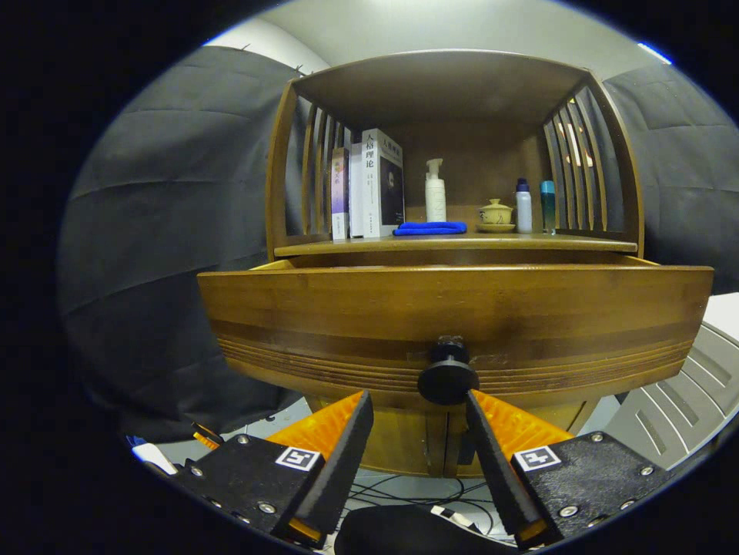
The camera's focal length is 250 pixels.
How far is the spot at pixel (332, 294) from me, looking through this camera?
(1) 478 mm
(2) 285 mm
(3) 800 mm
(4) 170 mm
(4) 170 mm
How far is the spot at pixel (507, 460) from where the picture was taken?
(1) 54 mm
(2) 86 mm
(1) 54 mm
Guess how far the spot at pixel (602, 229) is from the lens.
(1) 447 mm
(2) 711 mm
(3) 280 mm
(4) 1132 mm
(3) 280 mm
At what distance from the camera does the spot at pixel (370, 257) appear?
(1) 572 mm
(2) 338 mm
(2) 338 mm
I want the one farther from the camera, the spot at pixel (293, 372) or the spot at pixel (363, 137).
(1) the spot at pixel (363, 137)
(2) the spot at pixel (293, 372)
(1) the spot at pixel (363, 137)
